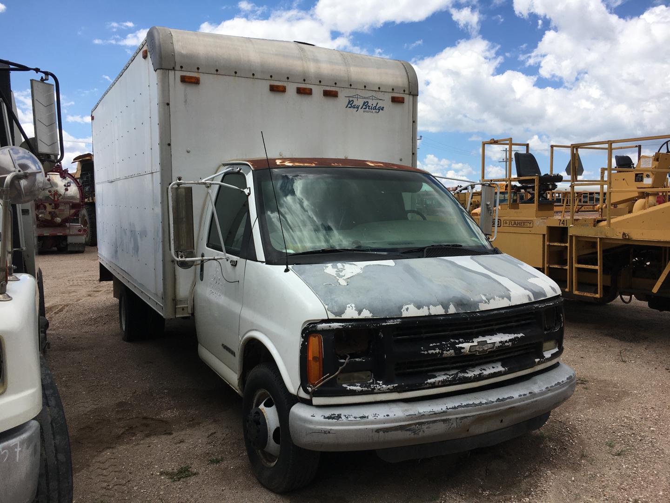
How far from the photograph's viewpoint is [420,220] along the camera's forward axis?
4102 mm

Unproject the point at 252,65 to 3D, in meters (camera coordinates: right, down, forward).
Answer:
(-0.74, -1.67, 4.95)

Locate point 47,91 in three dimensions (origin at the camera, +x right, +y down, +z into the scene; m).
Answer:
(-1.94, -1.08, 3.71)

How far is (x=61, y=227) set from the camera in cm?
1961

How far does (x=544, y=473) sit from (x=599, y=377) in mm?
2442

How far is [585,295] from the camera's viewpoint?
7.32 m

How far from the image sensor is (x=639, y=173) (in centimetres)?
748

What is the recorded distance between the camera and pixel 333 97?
209 inches

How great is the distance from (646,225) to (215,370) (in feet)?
17.2

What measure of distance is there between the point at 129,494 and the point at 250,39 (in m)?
3.86

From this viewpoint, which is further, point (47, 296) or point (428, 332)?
point (47, 296)

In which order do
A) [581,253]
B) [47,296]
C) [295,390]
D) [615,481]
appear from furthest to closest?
[47,296]
[581,253]
[615,481]
[295,390]

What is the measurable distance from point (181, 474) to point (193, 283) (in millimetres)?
1675

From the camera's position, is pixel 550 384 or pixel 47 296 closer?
pixel 550 384

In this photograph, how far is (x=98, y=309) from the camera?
31.4 feet

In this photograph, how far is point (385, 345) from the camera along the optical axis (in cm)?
290

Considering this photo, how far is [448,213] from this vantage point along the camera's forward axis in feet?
14.2

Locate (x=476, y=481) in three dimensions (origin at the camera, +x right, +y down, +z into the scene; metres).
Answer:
(0.88, 1.43, 3.43)

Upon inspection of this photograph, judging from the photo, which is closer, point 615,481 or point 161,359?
point 615,481

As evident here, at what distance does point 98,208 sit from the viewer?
852 centimetres

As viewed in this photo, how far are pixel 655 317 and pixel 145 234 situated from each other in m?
7.43

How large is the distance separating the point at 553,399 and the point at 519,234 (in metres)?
5.27

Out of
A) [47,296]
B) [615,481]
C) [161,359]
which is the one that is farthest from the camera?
[47,296]
